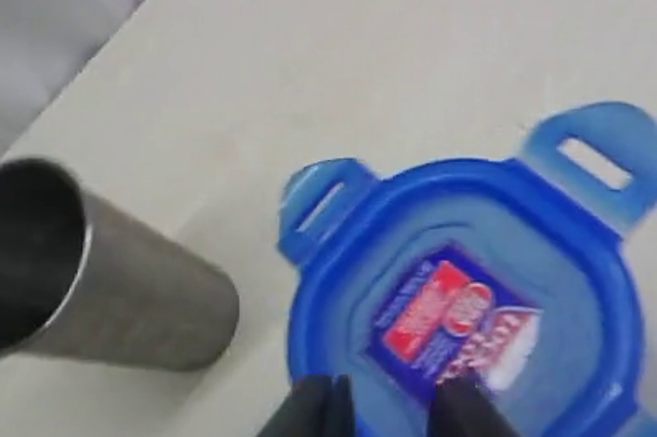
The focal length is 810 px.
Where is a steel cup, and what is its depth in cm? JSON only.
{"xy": [75, 287], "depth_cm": 30.7}
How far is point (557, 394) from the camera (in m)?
0.175
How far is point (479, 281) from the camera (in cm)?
19.0
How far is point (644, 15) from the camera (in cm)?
37.1
